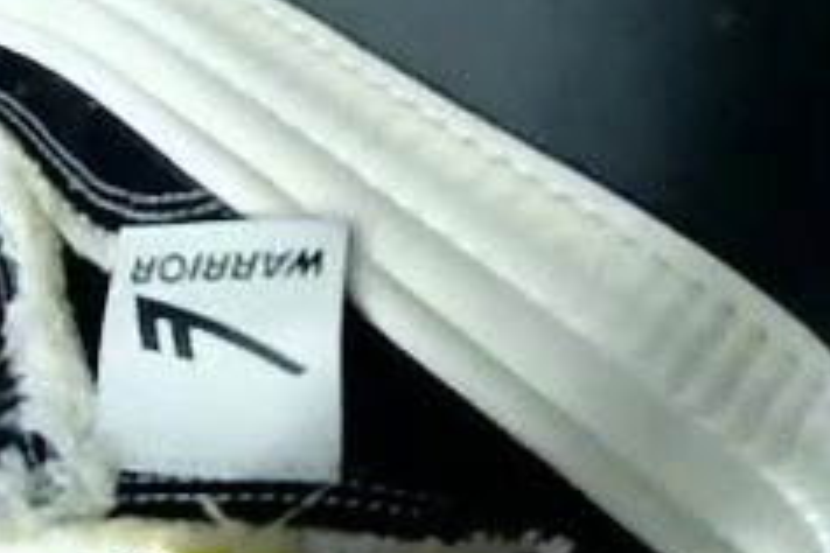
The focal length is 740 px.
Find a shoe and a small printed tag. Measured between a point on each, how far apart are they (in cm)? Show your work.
Shoe: pixel (572, 397), depth: about 8.4 cm
Small printed tag: pixel (222, 320), depth: about 9.6 cm
Offset across the image: about 4.4 cm
Depth offset = 9.6 - 8.4 = 1.2 cm
Total distance = sqrt(offset across the image^2 + depth offset^2) = sqrt(4.4^2 + 1.2^2) = 4.6 cm
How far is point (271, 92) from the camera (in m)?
0.113
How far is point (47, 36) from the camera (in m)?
0.132
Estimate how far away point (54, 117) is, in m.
0.128
